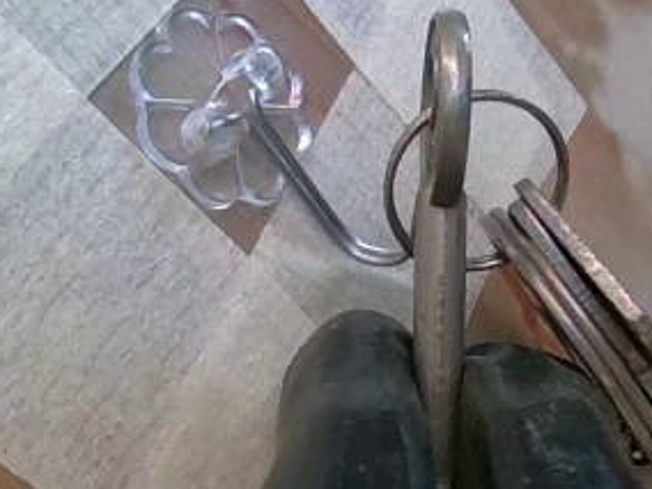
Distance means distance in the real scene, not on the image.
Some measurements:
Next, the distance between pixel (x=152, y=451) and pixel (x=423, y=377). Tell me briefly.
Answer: Around 2.8 centimetres.
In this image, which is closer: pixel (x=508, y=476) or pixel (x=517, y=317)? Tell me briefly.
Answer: Pixel (x=508, y=476) is in front.
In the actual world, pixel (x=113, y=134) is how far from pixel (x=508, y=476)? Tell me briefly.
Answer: Somewhere around 5.5 centimetres.
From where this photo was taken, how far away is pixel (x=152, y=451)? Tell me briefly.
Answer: Pixel (x=152, y=451) sits about 9.3 centimetres away.
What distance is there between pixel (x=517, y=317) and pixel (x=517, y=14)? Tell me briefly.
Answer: Just about 4.8 centimetres.
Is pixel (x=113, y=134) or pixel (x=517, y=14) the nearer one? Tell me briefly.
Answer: Pretty sure it's pixel (x=113, y=134).
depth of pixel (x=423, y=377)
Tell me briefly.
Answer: Approximately 9.4 centimetres.
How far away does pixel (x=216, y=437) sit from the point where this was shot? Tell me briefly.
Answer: Depth: 9.8 centimetres.
